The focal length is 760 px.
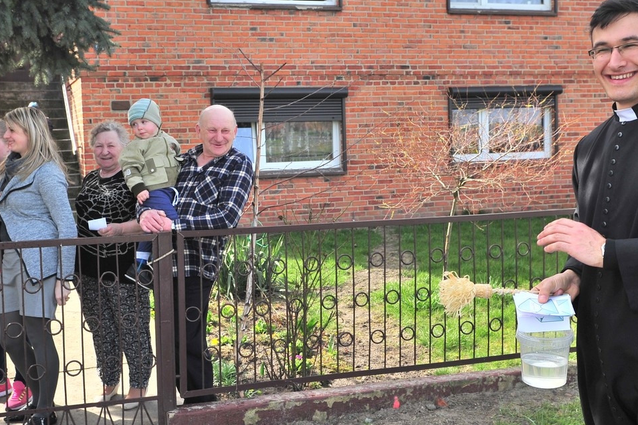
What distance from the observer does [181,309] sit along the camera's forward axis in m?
4.38

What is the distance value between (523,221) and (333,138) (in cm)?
350

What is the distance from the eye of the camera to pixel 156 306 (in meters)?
4.34

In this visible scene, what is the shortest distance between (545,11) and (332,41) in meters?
4.05

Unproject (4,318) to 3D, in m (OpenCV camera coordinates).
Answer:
(-1.80, 0.61, 4.33)

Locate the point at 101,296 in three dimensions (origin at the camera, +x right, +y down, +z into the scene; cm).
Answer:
(-132, 51, 460)

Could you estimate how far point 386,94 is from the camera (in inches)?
505

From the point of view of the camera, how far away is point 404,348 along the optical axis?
6.00 metres

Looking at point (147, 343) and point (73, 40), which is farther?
point (73, 40)

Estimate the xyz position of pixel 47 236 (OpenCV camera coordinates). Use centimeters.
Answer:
(-163, 14, 454)

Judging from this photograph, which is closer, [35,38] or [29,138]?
[29,138]

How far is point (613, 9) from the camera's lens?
225cm

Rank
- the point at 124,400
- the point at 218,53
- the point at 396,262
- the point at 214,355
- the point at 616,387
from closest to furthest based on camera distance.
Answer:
the point at 616,387
the point at 124,400
the point at 214,355
the point at 396,262
the point at 218,53

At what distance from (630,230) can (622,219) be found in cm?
5

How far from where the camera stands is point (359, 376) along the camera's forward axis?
4883 millimetres

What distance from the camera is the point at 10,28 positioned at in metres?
5.76

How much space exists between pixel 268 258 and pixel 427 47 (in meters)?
7.76

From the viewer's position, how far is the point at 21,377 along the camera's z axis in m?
4.91

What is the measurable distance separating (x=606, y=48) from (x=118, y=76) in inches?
392

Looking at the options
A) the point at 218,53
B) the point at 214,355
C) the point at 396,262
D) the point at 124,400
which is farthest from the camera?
the point at 218,53

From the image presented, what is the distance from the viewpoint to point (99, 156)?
4.81 meters

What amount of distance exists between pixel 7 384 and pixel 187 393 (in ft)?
3.44

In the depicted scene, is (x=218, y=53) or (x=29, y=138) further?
(x=218, y=53)
